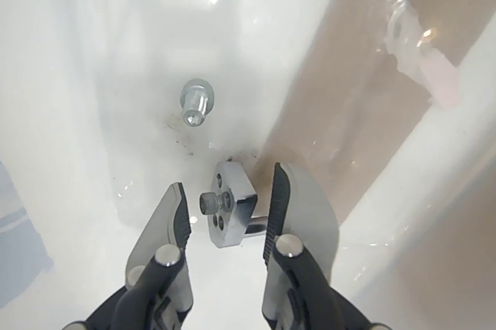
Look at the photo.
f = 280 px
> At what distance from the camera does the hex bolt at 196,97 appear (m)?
0.107 meters
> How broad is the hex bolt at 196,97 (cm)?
1.3 centimeters
